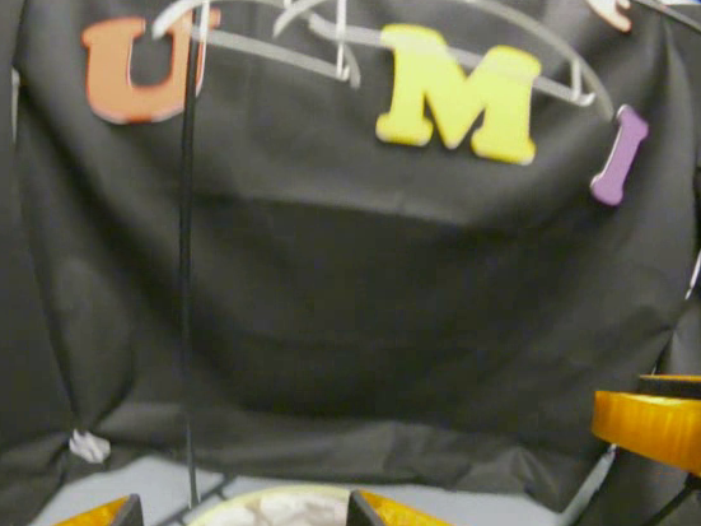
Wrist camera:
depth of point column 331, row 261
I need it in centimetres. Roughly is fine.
85 cm
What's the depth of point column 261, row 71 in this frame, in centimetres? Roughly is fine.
70 cm
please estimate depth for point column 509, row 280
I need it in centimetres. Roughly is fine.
91 cm
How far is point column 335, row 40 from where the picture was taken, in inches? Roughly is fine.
27 in
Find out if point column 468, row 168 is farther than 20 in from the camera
yep
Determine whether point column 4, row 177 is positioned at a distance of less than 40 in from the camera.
yep
